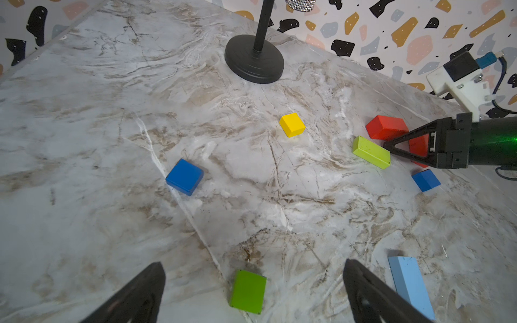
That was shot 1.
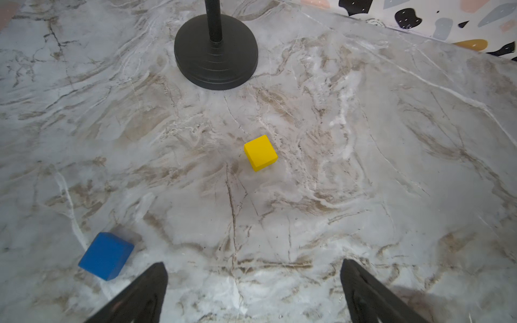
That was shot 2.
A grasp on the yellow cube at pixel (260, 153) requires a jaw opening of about 32 mm.
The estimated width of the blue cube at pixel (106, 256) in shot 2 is 34 mm.
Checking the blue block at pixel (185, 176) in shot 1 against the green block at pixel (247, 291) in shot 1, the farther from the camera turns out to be the blue block.
